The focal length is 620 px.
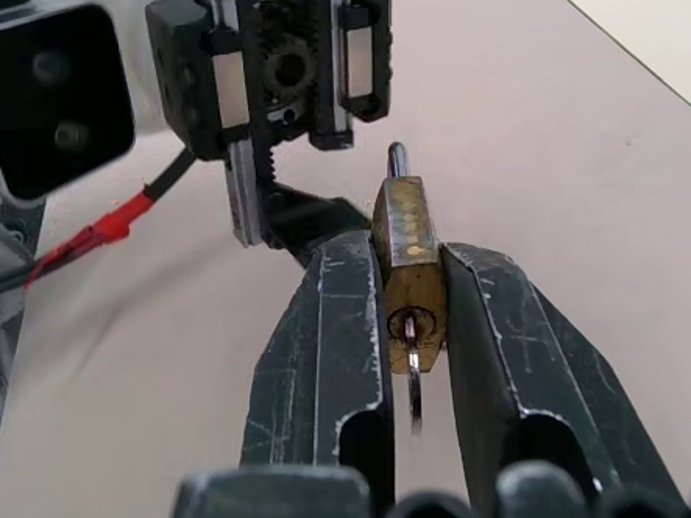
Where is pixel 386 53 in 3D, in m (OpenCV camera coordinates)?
(0.011, -0.056, 0.166)

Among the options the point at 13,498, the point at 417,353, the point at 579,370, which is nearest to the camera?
the point at 579,370

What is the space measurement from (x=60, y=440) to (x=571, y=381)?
0.883 ft

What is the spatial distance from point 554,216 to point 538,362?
23.3cm

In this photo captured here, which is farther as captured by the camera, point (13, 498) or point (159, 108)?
point (13, 498)

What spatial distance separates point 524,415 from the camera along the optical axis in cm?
6.2

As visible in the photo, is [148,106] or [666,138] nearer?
[148,106]

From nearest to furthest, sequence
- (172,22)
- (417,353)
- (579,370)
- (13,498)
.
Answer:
(579,370) → (417,353) → (172,22) → (13,498)

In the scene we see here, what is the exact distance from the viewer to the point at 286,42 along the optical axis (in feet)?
0.52

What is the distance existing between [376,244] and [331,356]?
0.04 metres

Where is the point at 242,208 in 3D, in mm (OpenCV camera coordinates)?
(-29, -15, 177)

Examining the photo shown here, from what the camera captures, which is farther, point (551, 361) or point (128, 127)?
point (128, 127)

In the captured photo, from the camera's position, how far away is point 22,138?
141 mm

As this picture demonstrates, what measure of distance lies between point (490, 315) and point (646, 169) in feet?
0.84

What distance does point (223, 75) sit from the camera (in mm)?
144

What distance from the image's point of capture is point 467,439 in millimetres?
76

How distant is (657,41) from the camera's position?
34.9 centimetres

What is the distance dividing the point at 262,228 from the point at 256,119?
38mm

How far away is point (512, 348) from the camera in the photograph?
0.07m

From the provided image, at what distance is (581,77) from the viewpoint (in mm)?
346

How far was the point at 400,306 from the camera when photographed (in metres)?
0.10

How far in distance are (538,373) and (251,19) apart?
0.11m

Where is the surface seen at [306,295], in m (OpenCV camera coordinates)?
(-0.005, 0.005, 0.078)
